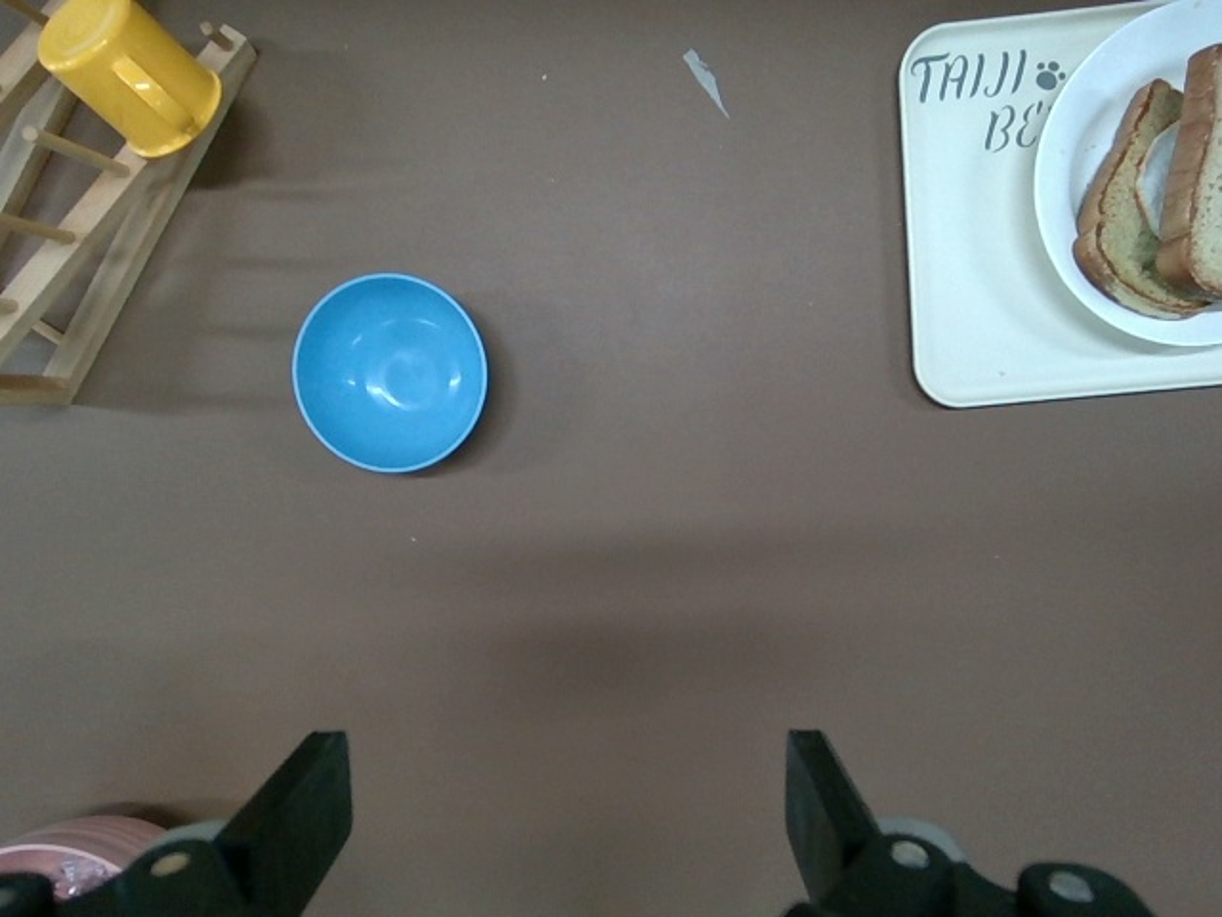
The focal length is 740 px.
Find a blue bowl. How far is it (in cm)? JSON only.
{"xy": [388, 354], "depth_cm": 53.7}
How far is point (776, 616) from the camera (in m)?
0.560
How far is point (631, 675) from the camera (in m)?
0.569
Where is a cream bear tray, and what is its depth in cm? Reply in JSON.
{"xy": [1003, 335], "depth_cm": 53.4}
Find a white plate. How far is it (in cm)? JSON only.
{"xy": [1156, 46], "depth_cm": 51.0}
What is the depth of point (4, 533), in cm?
57.7
